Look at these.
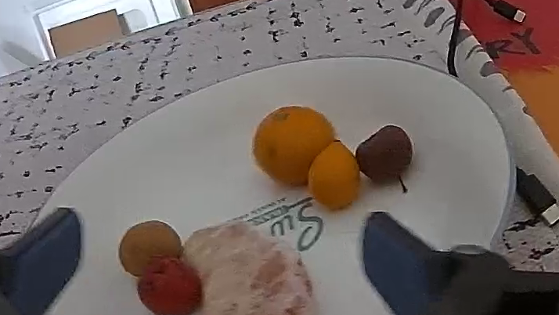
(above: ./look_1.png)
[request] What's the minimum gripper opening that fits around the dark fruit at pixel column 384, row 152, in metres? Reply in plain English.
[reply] Edge to edge, the dark fruit at pixel column 384, row 152 spans 0.025 m.
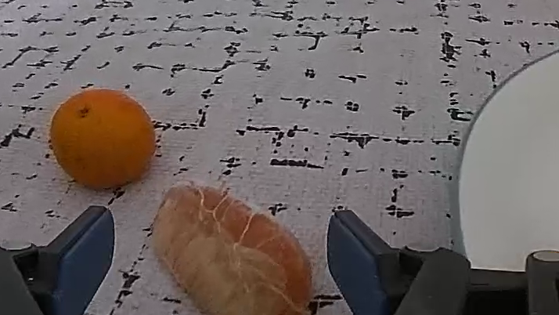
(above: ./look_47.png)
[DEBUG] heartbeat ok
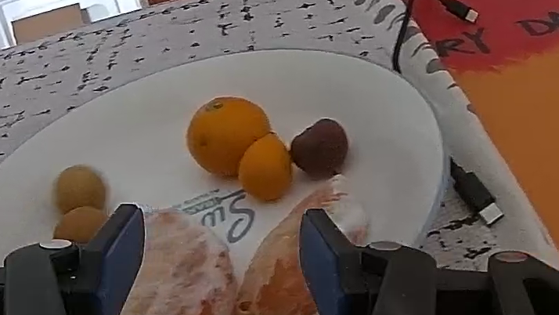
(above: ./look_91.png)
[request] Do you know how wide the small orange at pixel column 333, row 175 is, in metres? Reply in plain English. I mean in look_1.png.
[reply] The span of the small orange at pixel column 333, row 175 from edge to edge is 0.024 m.
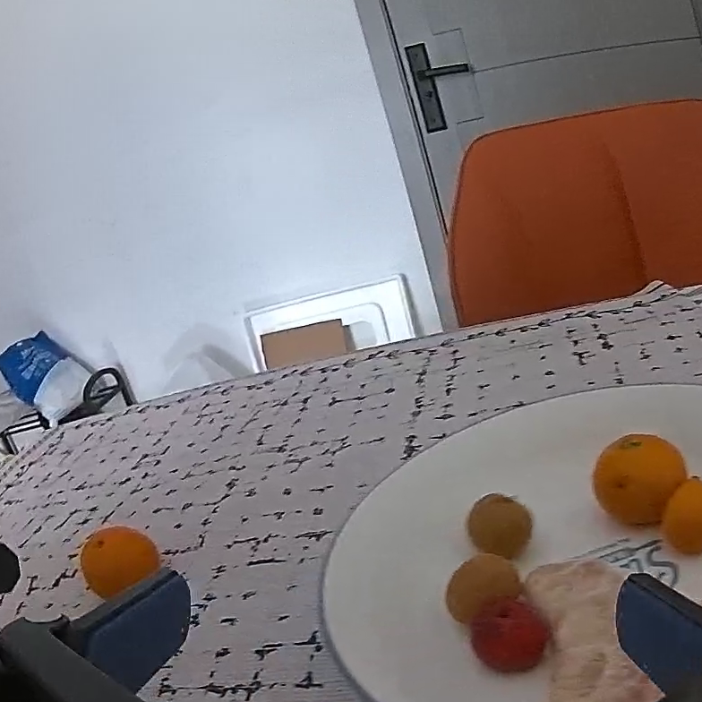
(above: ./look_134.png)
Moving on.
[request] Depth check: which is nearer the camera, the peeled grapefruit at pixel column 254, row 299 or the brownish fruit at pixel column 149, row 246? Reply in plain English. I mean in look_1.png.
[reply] When the peeled grapefruit at pixel column 254, row 299 and the brownish fruit at pixel column 149, row 246 are compared by distance to the camera, the closer is the peeled grapefruit.
